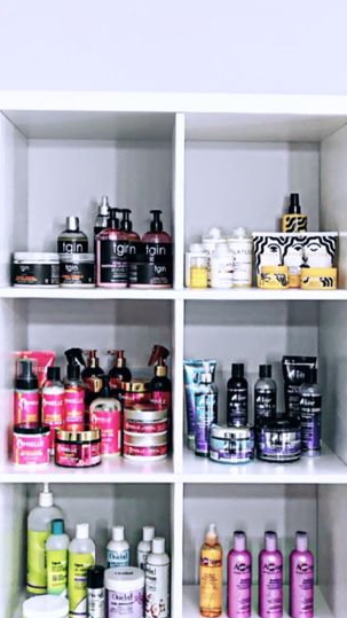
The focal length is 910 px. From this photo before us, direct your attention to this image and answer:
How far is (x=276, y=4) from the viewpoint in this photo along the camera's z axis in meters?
2.22

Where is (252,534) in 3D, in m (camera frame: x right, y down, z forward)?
(0.19, 0.54, 2.17)

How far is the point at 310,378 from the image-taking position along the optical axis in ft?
6.89

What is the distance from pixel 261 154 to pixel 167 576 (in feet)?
3.29

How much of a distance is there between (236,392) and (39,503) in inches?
20.8

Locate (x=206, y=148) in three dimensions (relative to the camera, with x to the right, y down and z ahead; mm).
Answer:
(78, -372, 2208)

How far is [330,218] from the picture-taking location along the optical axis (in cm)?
211

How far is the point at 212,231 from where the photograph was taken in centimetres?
199

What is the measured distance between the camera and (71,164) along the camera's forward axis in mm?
2205

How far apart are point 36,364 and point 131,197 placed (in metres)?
0.46

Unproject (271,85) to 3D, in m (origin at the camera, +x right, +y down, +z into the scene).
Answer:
(0.23, -0.51, 2.21)

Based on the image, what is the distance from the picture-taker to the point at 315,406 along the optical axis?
6.58 ft

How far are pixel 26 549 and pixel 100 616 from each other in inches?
11.2

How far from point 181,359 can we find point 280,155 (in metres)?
0.65

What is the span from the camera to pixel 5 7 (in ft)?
7.26

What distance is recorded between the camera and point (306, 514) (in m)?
2.17

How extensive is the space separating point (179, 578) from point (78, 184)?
957 millimetres

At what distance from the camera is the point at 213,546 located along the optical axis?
6.51ft
